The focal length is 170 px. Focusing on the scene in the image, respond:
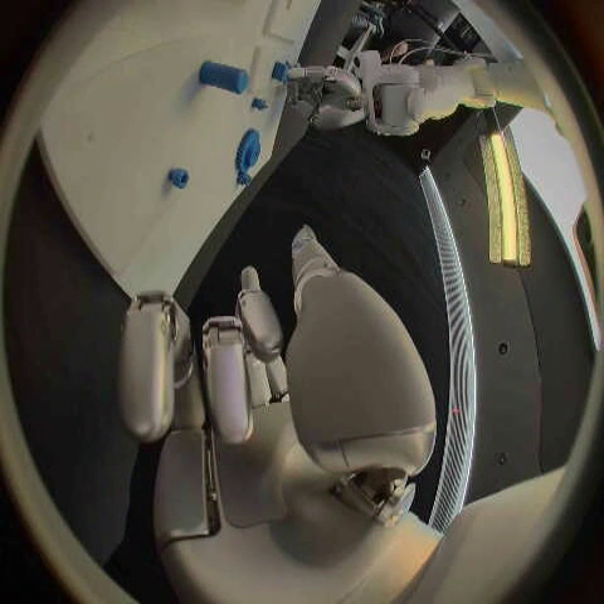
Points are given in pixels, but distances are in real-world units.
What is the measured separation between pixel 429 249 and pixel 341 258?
1.11 m

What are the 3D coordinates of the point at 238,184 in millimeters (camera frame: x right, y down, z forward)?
(-112, -184, 289)

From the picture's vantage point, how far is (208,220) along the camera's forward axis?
0.799 feet

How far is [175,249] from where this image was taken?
18.4 cm

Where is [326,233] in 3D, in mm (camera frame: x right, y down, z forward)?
(155, -284, 835)

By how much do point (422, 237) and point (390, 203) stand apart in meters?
0.41

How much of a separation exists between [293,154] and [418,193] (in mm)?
1654

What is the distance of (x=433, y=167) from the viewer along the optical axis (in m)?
1.63

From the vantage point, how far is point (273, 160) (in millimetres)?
441

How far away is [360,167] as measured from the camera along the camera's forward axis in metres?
1.18

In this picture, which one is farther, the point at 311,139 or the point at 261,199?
the point at 311,139

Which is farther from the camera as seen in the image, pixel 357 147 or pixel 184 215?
pixel 357 147

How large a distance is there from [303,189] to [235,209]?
63.9cm

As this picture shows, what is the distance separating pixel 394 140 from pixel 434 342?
87.17 inches

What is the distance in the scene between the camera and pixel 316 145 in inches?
41.71

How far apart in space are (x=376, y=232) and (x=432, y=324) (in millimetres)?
666

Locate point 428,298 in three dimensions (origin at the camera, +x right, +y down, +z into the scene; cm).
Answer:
(97.9, -2.5, 103.9)

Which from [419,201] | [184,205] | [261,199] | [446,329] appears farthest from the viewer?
[419,201]

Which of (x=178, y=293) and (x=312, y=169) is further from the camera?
(x=312, y=169)

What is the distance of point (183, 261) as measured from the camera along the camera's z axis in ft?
0.71

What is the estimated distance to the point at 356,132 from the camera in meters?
1.43

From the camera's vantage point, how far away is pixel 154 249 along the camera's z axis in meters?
0.14

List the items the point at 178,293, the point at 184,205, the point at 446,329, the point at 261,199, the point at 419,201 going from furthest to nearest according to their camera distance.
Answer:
the point at 419,201 → the point at 446,329 → the point at 261,199 → the point at 178,293 → the point at 184,205
